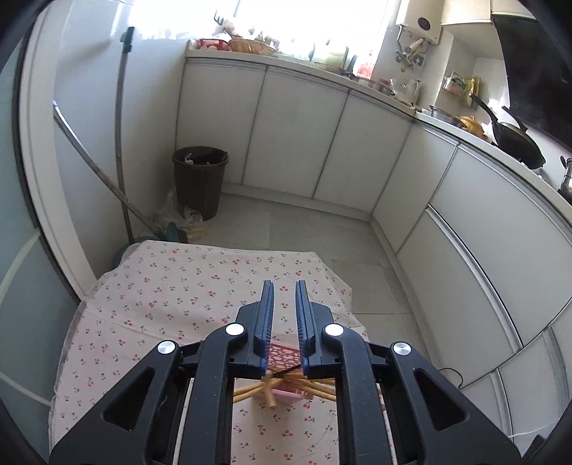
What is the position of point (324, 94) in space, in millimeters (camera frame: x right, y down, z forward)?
(180, -657, 881)

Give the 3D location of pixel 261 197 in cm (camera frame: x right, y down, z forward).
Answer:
(-13.6, -20.4, 124.2)

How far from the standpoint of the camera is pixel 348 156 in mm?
1089

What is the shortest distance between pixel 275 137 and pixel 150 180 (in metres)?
0.627

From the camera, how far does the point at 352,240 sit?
3.909 feet

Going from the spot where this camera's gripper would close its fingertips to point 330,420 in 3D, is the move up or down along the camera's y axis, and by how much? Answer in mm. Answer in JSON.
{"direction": "down", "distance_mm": 286}

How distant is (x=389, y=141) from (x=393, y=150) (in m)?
0.064

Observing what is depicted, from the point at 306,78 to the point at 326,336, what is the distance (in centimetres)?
107.0

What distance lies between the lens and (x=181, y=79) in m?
0.773

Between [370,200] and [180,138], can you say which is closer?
[180,138]

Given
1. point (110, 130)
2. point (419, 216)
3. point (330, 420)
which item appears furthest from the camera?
point (419, 216)

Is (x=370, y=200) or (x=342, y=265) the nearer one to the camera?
(x=342, y=265)

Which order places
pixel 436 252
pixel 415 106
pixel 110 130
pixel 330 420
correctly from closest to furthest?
1. pixel 330 420
2. pixel 110 130
3. pixel 436 252
4. pixel 415 106

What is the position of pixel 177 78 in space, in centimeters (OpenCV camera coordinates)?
(-49.9, -71.3, 73.8)

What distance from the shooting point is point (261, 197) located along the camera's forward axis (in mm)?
1238

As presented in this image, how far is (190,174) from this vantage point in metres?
0.819

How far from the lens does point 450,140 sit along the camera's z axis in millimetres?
689

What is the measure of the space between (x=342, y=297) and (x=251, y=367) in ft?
1.738

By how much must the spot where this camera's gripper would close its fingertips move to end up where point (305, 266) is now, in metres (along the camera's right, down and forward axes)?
(0.051, 0.047, 0.424)

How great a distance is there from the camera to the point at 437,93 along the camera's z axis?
997 millimetres

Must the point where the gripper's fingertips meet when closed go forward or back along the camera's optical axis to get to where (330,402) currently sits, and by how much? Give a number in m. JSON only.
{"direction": "forward", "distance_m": 0.170}

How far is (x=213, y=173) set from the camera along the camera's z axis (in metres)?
0.853

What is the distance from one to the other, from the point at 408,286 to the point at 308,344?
1045 mm

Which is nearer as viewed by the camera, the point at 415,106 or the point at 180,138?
the point at 180,138

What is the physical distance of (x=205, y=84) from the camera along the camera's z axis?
0.816 metres

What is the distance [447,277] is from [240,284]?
29.42 inches

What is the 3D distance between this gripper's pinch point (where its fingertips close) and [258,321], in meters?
0.046
